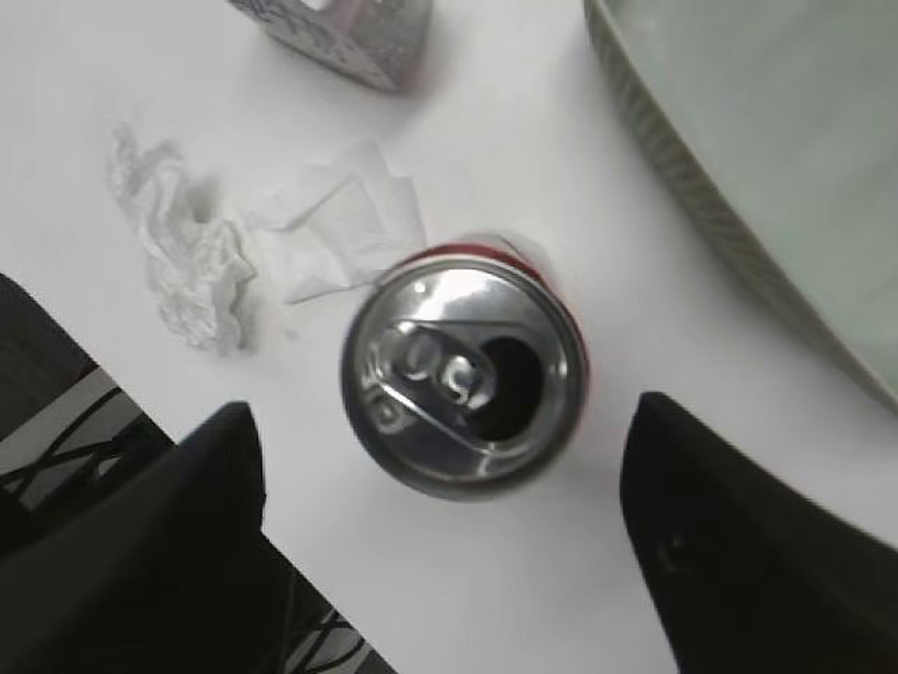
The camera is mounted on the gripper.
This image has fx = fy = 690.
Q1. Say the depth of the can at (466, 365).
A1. Around 14.6 centimetres.

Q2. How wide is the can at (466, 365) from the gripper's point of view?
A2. That'd be about 5.3 centimetres.

